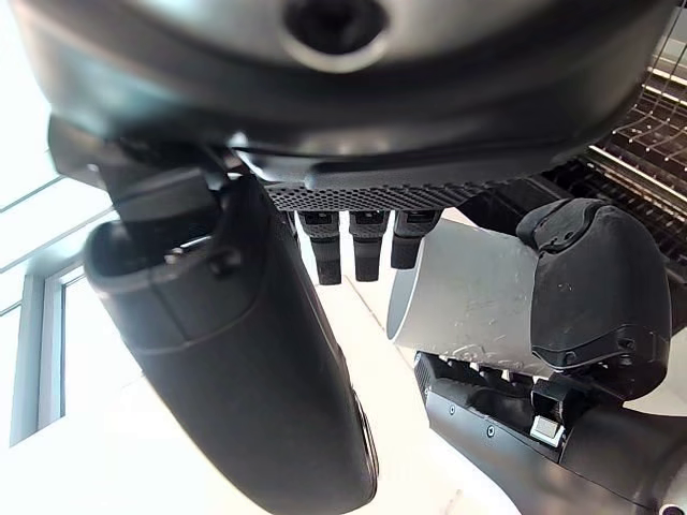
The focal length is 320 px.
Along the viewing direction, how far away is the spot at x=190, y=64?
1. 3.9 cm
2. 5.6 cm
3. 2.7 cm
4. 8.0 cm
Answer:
1. 3.9 cm
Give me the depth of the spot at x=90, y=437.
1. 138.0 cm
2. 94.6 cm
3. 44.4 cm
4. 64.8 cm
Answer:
4. 64.8 cm
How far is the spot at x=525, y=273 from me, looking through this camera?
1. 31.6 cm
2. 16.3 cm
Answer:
2. 16.3 cm
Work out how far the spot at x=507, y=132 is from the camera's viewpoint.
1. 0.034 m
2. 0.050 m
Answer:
2. 0.050 m
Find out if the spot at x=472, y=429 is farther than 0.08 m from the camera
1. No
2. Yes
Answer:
2. Yes
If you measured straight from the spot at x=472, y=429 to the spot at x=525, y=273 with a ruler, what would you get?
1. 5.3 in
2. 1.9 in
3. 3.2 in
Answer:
3. 3.2 in
